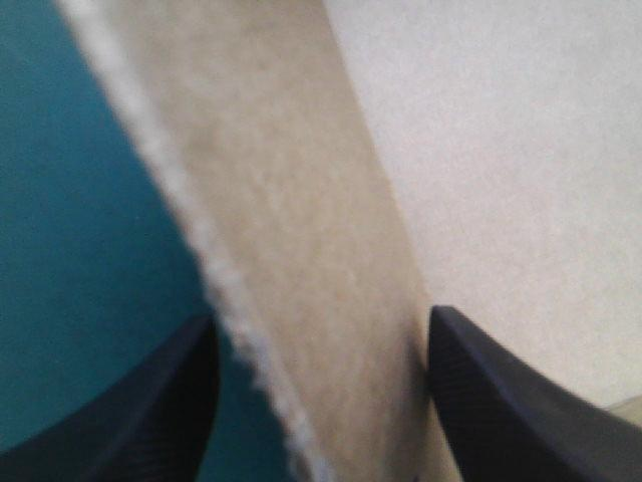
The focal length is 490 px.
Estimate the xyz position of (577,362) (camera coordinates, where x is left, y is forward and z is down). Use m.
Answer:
(-0.096, 0.184, 0.054)

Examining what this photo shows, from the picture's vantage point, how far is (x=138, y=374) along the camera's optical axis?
0.089m

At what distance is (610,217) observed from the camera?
17.1cm

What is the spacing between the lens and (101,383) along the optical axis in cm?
17.7

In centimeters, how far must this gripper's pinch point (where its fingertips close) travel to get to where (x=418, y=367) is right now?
2.8

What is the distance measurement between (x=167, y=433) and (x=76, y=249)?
9.9cm

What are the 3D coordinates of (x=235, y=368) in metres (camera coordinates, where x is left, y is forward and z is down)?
(0.029, 0.177, 0.054)

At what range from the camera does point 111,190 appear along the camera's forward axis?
0.159 metres

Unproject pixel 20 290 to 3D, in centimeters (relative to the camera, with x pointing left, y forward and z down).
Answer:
(9.9, 16.7, 2.5)

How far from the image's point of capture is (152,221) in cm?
16.2

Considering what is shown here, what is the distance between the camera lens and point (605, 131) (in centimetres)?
16.3

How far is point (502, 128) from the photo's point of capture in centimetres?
16.1

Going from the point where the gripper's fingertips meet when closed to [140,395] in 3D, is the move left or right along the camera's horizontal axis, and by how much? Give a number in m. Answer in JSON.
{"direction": "left", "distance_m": 0.030}

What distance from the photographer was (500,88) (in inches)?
6.23

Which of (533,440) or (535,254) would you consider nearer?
(533,440)

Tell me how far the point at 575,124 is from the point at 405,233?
0.212 ft

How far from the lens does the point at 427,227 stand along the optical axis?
16.9 cm

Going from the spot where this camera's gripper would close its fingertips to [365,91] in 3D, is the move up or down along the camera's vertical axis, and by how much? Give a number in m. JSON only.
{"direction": "up", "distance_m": 0.071}

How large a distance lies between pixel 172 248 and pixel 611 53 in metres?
0.153

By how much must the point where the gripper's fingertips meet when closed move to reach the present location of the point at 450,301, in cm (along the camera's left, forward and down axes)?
(-4.6, 5.6, -0.1)

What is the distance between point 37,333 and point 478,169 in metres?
0.159

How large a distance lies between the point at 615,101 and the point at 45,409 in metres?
0.220

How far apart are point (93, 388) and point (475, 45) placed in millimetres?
173

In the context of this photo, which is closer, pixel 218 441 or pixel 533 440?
pixel 533 440
